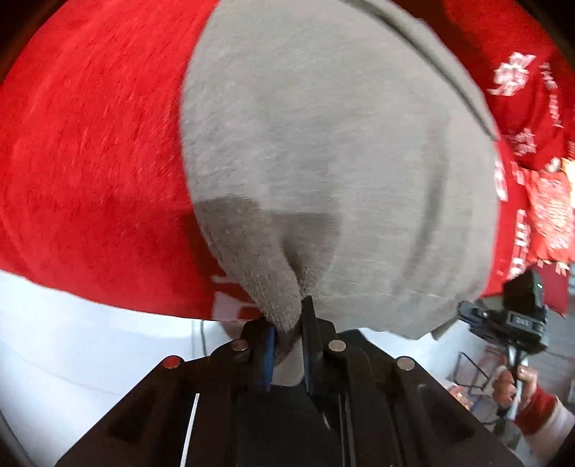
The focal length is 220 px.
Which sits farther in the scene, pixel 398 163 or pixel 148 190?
pixel 398 163

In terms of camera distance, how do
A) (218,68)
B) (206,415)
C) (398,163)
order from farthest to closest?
(398,163)
(218,68)
(206,415)

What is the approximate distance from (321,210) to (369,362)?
0.257 feet

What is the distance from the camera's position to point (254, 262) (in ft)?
0.331

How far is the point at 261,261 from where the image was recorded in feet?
0.332

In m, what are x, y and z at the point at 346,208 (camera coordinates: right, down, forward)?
(0.032, -0.020, 0.122)

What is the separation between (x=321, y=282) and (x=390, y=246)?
0.059 m

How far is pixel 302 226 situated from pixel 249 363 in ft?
0.233

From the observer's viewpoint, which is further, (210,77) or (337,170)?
(337,170)

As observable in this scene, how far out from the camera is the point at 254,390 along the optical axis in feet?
0.213

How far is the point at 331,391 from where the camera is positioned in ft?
0.220

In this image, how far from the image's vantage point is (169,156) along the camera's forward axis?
0.091 meters

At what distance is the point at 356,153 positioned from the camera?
11.7 cm

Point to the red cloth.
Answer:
(90, 162)

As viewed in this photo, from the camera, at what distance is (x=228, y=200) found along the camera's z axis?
0.098 meters

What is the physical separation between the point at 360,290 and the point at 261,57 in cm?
16.2

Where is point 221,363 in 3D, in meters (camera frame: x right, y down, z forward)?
(-0.024, 0.041, 0.067)

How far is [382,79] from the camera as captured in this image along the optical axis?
0.370 feet

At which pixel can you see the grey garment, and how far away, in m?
(334, 151), 0.112 m
